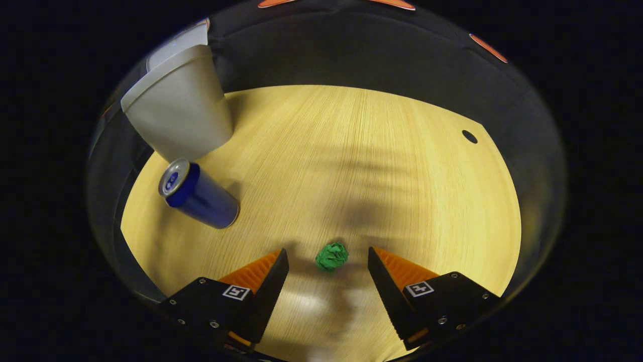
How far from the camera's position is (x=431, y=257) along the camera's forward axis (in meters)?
0.163

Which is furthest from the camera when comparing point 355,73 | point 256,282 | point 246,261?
point 355,73

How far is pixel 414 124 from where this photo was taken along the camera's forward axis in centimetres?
31.5

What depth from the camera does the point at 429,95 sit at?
0.355 meters

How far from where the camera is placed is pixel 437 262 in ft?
0.515

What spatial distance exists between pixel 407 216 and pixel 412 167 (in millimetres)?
99

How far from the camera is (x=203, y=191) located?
141 mm

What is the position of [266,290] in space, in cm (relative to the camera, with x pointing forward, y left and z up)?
(8.3, 3.8, -8.0)

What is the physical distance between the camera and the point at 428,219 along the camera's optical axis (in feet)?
0.626

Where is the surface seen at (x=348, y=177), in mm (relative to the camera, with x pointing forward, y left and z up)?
(240, -39, 15)

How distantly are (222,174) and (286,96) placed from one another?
0.310 meters

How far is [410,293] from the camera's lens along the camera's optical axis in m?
0.063

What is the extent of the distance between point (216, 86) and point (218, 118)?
0.270 ft

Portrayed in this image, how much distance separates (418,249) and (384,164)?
0.157 metres

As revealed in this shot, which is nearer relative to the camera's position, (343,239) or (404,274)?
(404,274)

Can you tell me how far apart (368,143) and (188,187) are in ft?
0.924

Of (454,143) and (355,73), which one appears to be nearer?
(454,143)

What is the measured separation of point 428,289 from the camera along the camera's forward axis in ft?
0.199

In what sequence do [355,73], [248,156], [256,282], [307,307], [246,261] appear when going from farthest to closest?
1. [355,73]
2. [248,156]
3. [246,261]
4. [307,307]
5. [256,282]

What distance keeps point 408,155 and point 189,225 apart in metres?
0.410

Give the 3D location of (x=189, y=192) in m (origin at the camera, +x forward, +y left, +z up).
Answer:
(0.121, 0.131, -0.007)

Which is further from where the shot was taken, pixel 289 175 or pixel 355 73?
pixel 355 73

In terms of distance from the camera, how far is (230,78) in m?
0.337
